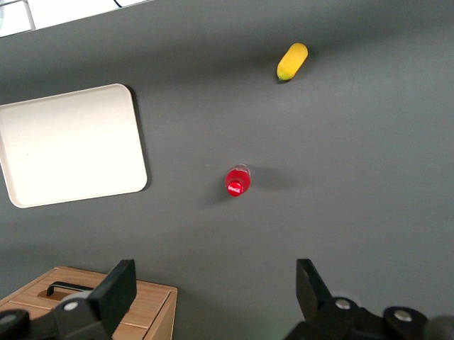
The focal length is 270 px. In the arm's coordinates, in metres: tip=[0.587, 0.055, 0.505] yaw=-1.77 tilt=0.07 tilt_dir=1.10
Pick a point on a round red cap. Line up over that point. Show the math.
Round red cap: at (235, 188)
Going straight down, the gripper lands at: (239, 177)
Gap right in the image: about -0.005 m
Gap up in the image: about -0.013 m
Image right, in the arm's axes = (cos(yaw), sin(yaw)) = (cos(-1.77), sin(-1.77)) = (-0.198, -0.980)
Image up, in the arm's axes = (-sin(yaw), cos(yaw)) = (0.980, -0.198)
Move = gap right * image right + gap up * image up = -0.005 * (-0.198, -0.980) + (-0.013) * (0.980, -0.198) = (-0.012, 0.007) m
Target = tip + move = (0.587, 0.055) + (-0.012, 0.007) = (0.575, 0.062) m
Length of the move = sqrt((-0.012)^2 + 0.007^2) = 0.014 m
Lined up before the move (within 0.02 m)? 0.014 < 0.02, so yes
